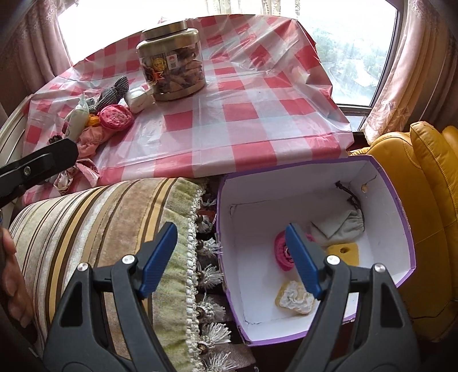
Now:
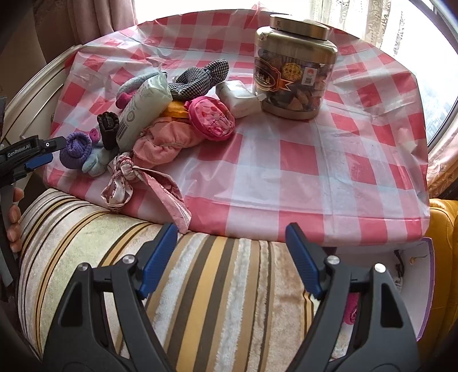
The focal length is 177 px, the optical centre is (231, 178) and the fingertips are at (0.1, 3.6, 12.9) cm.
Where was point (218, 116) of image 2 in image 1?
[117, 114]
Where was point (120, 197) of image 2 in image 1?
[65, 182]
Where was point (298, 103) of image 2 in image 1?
[176, 85]
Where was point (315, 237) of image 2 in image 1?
[184, 169]
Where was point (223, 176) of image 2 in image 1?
[122, 150]
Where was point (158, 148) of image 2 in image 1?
[84, 146]
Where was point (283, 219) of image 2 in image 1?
[159, 163]
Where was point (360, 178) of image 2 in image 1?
[237, 118]
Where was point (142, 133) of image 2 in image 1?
[76, 141]
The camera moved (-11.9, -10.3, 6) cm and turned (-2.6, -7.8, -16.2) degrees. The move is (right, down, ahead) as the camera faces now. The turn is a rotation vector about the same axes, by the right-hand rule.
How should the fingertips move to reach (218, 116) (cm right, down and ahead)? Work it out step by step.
Match in image 1: (117, 114)
Lens distortion: too large to triangulate
Depth by eye ≈ 22.9 cm
Right of the camera ≈ -1.9 cm
Down from the camera ≈ -8.3 cm
From the fingertips = (right, down, depth) - fingertips = (-1.9, -8.3, 22.9) - (0.1, 3.6, 12.9) = (-2.0, -11.9, 10.0) cm
Is that point where the fingertips would close? no
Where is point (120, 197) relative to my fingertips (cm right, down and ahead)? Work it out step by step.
Match in image 1: (65, 182)
Lens distortion: too large to triangulate
Depth by eye ≈ 18.1 cm
Right of the camera ≈ -13.4 cm
Down from the camera ≈ 2.3 cm
From the fingertips = (right, down, depth) - fingertips = (-13.4, 2.3, 18.1) - (0.1, 3.6, 12.9) = (-13.5, -1.3, 5.2) cm
Is that point where the fingertips would close? no
